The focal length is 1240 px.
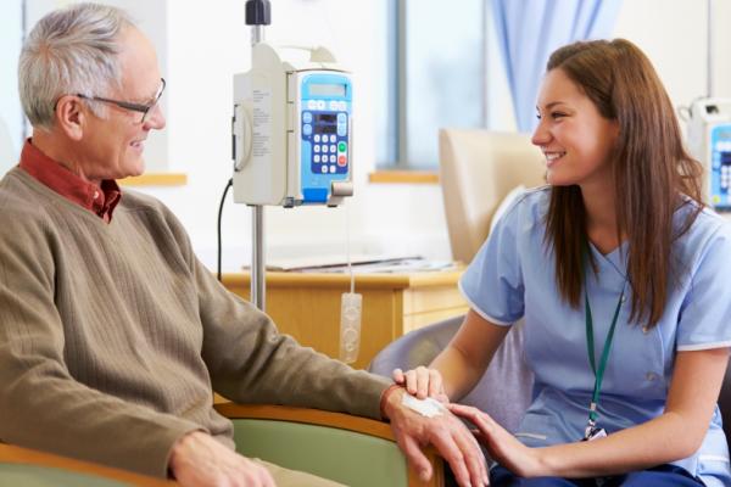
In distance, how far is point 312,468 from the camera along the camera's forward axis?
212 centimetres

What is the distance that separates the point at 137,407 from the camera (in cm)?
169

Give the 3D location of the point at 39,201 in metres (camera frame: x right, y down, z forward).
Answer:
(-0.49, -0.06, 1.87)

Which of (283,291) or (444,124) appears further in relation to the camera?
(444,124)

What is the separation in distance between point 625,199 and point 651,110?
0.52ft

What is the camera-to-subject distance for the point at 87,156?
195cm

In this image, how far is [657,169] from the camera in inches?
83.3

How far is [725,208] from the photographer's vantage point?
13.3ft

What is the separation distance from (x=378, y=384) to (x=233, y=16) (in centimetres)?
191

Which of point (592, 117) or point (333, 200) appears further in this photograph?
point (333, 200)

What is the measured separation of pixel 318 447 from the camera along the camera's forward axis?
6.89 feet

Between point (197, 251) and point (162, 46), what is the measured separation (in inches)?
23.0

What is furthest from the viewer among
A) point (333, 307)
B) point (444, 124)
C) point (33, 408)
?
point (444, 124)

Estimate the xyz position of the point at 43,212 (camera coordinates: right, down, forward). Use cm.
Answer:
(-48, -5, 185)

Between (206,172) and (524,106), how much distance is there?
173 centimetres

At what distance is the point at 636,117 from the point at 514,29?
115 inches

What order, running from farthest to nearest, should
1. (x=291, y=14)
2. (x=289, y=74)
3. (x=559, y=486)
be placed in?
(x=291, y=14)
(x=289, y=74)
(x=559, y=486)

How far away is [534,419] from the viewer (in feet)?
7.36

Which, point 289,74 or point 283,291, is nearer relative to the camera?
point 289,74

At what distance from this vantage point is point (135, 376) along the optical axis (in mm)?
1895

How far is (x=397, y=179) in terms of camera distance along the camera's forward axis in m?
4.73

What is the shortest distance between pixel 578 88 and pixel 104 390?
955 mm

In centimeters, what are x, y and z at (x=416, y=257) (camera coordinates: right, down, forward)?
(16, 4, 397)
